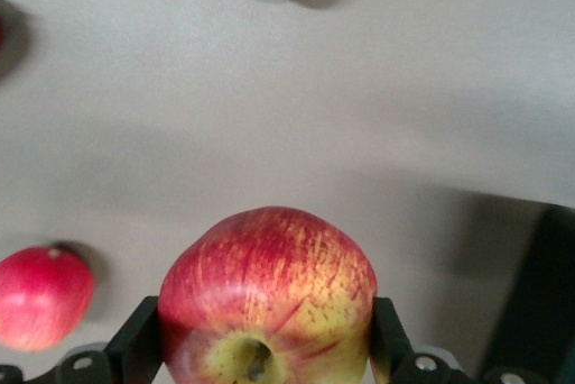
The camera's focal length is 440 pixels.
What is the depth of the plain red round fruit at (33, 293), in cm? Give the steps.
Physical size ≈ 7.7 cm
Endpoints: (1, 261), (72, 332)
Size in the image = √((72 - 1)² + (332 - 261)²) = 100 px
Depth = focal length × physical size / size in the image = 440 × 7.7 / 100 = 33.9 cm
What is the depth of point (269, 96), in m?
0.331
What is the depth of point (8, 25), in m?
0.339
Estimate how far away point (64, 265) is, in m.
0.340
